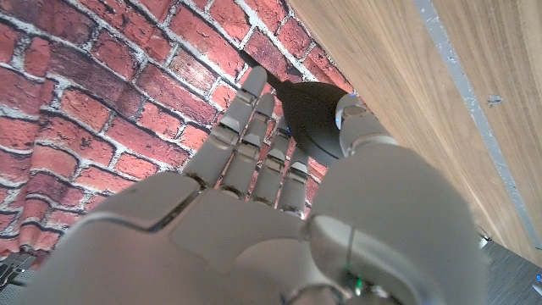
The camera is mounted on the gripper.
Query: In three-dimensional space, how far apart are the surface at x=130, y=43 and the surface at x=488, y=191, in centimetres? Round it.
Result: ~92 cm
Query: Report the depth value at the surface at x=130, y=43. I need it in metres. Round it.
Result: Maybe 0.41 m.
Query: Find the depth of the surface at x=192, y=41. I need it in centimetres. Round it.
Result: Looks like 42 cm.
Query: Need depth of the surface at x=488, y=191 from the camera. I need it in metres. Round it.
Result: Close to 0.48 m.
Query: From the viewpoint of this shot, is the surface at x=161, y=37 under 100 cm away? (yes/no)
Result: yes
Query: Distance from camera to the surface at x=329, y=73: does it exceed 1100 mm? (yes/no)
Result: no
